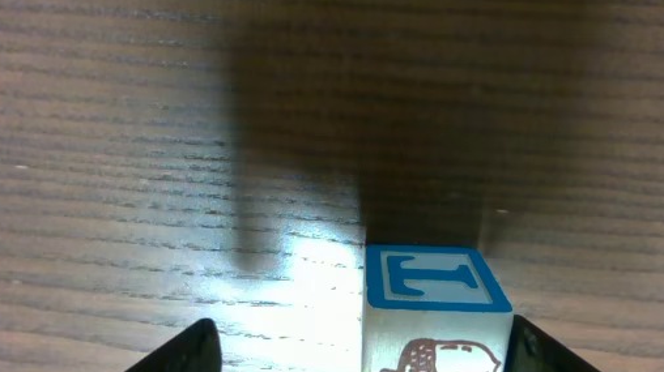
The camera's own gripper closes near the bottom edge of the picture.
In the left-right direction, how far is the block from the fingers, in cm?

1.7 cm to the right.

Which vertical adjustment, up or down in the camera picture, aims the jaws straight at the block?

Up.

